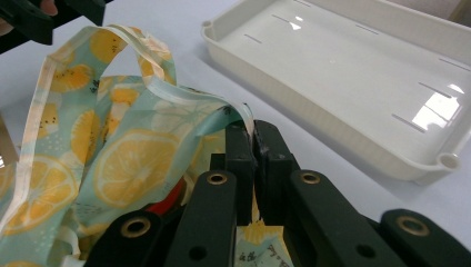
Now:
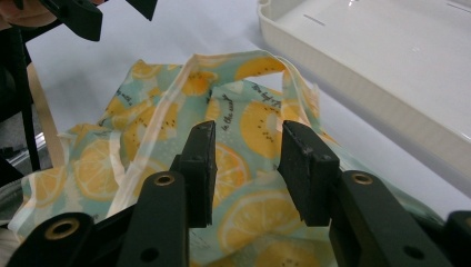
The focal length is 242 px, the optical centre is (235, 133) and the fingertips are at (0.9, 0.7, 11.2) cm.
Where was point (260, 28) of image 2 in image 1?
[206, 47]
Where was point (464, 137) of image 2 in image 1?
[370, 137]
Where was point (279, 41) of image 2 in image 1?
[221, 58]
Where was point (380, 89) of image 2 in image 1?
[303, 97]
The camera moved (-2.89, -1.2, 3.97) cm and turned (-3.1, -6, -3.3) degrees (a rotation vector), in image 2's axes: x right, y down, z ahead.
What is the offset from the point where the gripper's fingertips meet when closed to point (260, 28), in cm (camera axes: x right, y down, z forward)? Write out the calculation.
Same point in image 1: (206, 47)
Lens distortion: small
Without the rotation = (206, 47) rotated by (3.1, 6, 3.3) degrees = (237, 32)
Shift in x = 237 - 260 = -23 px
Pixels from centre = 237 - 235 = 2 px
Depth = (focal length * move right - pixels from centre * move ahead) / shift = (242 * (-2.89) - 2 * 3.97) / (-23) = (-699.38 - 7.94) / (-23) = -707.32 / (-23) = 30.8 cm
Right of the camera = (x - centre x) * depth / focal length = (260 - 235) * 30.8 / 242 = 3.2 cm
Down from the camera = (y - centre y) * depth / focal length = (28 - 133) * 30.8 / 242 = -13.4 cm
Offset = (right, down, depth) - fingertips = (3.2, -13.4, 30.8) - (0.9, 0.7, 11.2) = (2.3, -14.1, 19.6) cm
Is that point where the fingertips would close? no
